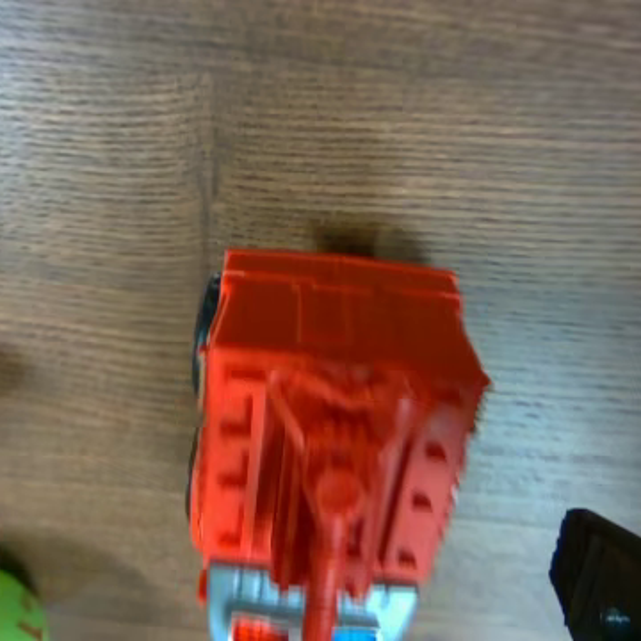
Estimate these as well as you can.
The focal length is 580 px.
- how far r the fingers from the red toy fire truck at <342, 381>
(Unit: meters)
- 0.028 m.
